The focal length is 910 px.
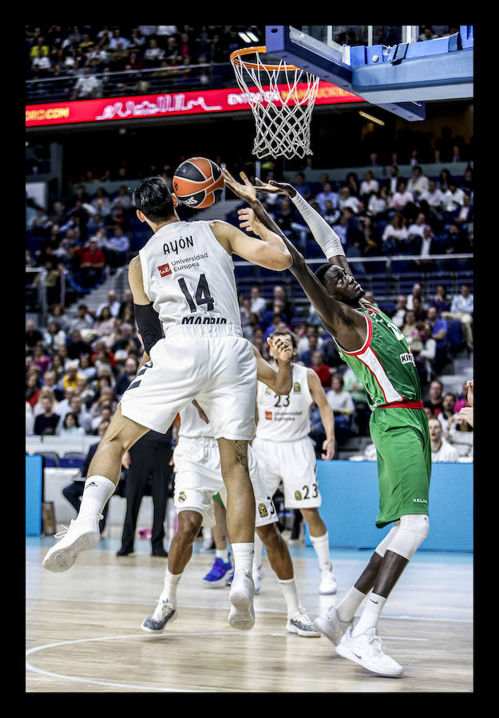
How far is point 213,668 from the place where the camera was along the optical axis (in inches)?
203

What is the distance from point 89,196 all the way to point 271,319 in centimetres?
750

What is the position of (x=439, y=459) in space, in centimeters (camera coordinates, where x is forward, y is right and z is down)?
(1146, 239, 126)

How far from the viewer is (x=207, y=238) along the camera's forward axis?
189 inches

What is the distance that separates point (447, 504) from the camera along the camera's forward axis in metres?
10.9

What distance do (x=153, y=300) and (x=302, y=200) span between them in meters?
1.36

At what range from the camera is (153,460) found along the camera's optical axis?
11.1m

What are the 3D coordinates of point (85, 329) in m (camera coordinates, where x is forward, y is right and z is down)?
(18.72, -3.37, -0.61)

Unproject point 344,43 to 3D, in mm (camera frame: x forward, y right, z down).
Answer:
(6012, 626, -2079)

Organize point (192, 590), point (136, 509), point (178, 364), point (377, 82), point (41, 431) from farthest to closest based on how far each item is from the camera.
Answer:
point (41, 431) > point (136, 509) > point (192, 590) > point (377, 82) > point (178, 364)

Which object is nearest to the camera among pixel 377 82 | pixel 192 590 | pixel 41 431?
pixel 377 82

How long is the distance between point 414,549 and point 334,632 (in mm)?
789

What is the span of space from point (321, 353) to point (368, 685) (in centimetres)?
1059

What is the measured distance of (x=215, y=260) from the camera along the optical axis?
4770 mm

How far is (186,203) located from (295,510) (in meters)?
8.05

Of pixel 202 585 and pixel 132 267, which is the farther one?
pixel 202 585

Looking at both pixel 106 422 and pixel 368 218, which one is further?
pixel 368 218

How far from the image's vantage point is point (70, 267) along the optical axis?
2023 cm

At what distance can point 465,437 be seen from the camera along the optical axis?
42.1ft

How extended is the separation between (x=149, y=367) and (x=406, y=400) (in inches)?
64.4

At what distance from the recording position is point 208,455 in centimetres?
713

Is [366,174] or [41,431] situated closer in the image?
[41,431]

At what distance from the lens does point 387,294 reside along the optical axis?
54.4 feet
